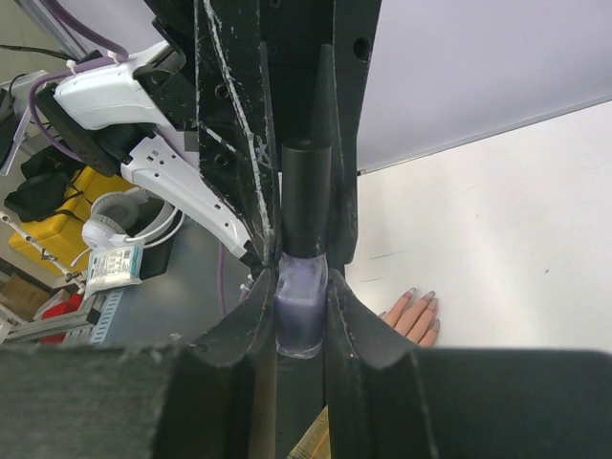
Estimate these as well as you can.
Report the point-to-point distance between the point at (511, 197) and the point at (98, 251).
[A] 253.3 cm [B] 449.2 cm [C] 80.5 cm [D] 142.8 cm
Answer: C
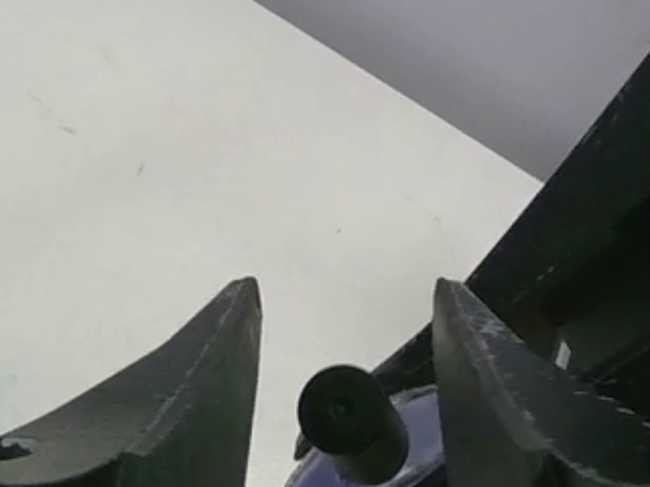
Report the point-to-point distance between the point at (616, 465) and the point at (518, 256).
[A] 10.5 cm [B] 4.7 cm [C] 7.0 cm
Answer: A
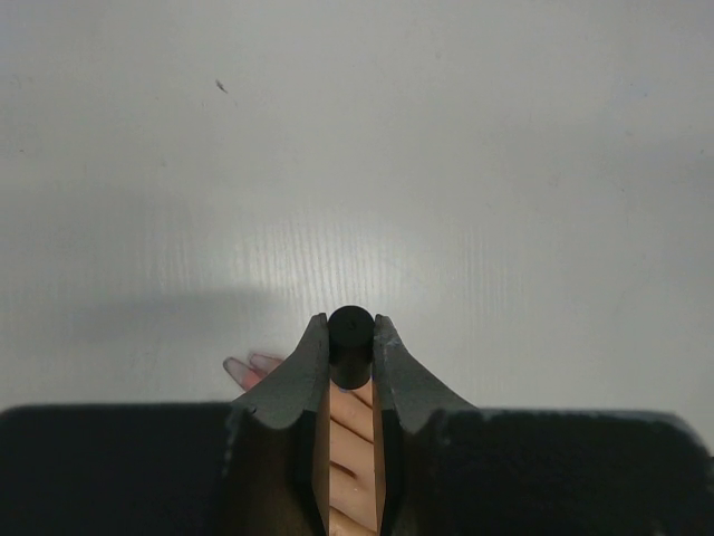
Report the point-to-point distance between the point at (580, 122) and the point at (679, 31).
[A] 22.2 cm [B] 60.5 cm [C] 36.7 cm [D] 13.4 cm
Answer: D
